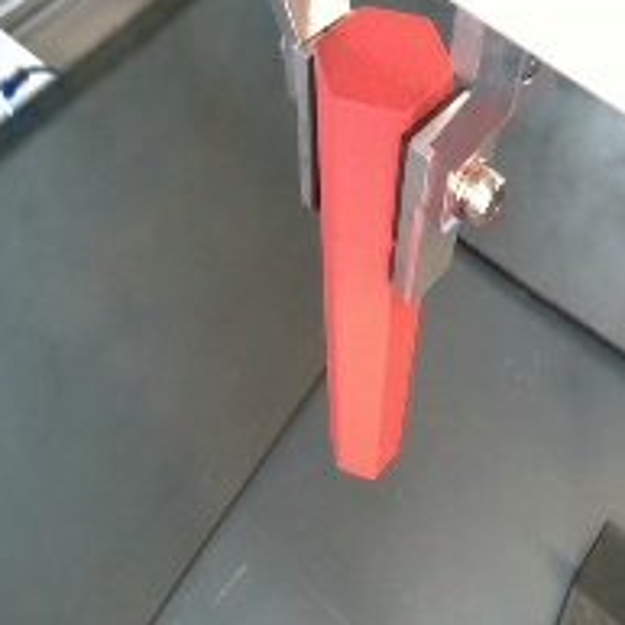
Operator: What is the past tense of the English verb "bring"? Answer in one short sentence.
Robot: The past tense of "bring" is "brought".
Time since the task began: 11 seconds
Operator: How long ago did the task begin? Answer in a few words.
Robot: 11 seconds ago.
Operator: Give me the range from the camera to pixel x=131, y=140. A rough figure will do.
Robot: 31 centimeters
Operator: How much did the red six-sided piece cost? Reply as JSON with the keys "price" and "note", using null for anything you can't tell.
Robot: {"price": null, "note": "The photo does not show what the red piece cost."}
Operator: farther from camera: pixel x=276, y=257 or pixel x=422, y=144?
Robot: pixel x=276, y=257
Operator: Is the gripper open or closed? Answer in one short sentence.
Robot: The gripper is closed on the red six-sided piece.
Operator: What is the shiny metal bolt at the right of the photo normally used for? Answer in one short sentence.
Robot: A bolt is normally used to fasten parts together.
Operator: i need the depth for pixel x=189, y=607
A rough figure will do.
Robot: 33 centimeters
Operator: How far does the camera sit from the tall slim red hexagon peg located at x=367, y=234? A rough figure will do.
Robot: 15 centimeters
